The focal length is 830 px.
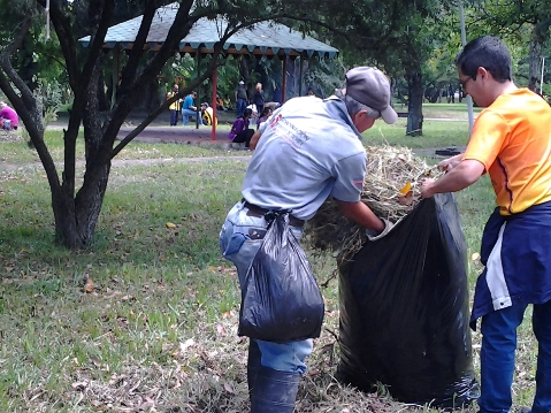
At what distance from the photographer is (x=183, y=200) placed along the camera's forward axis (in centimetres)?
1124

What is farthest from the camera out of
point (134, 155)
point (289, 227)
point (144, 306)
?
point (134, 155)

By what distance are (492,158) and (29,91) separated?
5.48m

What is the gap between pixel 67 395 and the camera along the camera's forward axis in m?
4.31

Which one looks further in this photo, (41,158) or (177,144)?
(177,144)

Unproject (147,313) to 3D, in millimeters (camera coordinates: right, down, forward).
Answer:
(-885, 742, 5718)

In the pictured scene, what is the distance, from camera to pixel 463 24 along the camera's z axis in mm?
8867

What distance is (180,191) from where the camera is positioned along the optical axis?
39.7ft

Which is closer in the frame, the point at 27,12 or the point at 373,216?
the point at 373,216

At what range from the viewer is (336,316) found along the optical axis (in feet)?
18.7

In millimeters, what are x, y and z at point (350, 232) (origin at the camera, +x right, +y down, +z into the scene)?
(384, 136, 4274)

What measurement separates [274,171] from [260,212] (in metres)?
0.18

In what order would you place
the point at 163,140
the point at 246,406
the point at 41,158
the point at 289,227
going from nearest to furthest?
1. the point at 289,227
2. the point at 246,406
3. the point at 41,158
4. the point at 163,140

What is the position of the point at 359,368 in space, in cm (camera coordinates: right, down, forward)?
(44, 85, 437)

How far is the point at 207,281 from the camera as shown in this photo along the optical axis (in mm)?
6725

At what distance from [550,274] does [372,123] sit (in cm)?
102

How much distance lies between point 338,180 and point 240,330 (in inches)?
30.4

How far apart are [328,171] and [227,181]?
991 centimetres

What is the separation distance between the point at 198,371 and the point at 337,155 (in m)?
1.77

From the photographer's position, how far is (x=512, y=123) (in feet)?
12.0

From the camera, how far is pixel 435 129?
101 ft

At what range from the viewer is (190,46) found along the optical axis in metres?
19.3

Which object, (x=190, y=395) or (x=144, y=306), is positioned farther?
(x=144, y=306)
